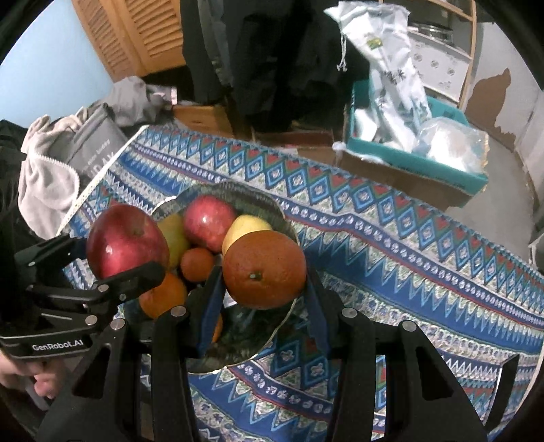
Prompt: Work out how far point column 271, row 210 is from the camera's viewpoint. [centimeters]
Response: Its depth is about 24.2 centimeters.

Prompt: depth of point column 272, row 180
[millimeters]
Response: It's about 309 millimeters away.

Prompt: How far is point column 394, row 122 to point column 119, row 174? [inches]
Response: About 24.5 inches, straight-line.

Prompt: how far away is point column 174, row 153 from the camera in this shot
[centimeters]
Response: Depth: 39.3 centimeters.

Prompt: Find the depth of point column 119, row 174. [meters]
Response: Maybe 0.397 meters.

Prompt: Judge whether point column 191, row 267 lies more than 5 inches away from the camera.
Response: Yes

